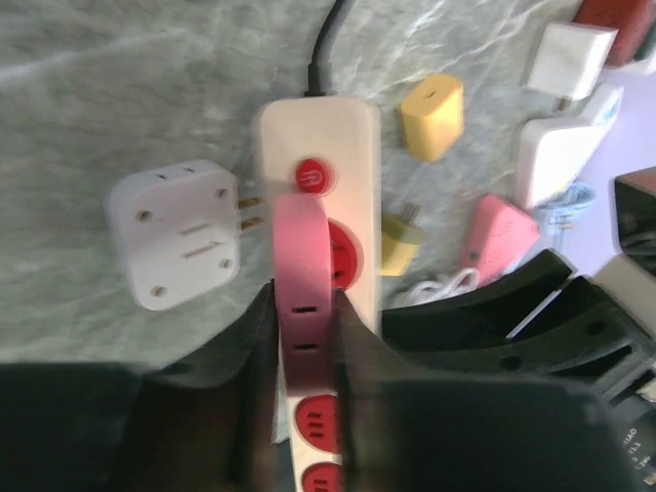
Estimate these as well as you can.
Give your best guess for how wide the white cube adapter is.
0.057m
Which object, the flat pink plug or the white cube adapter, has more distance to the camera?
The white cube adapter
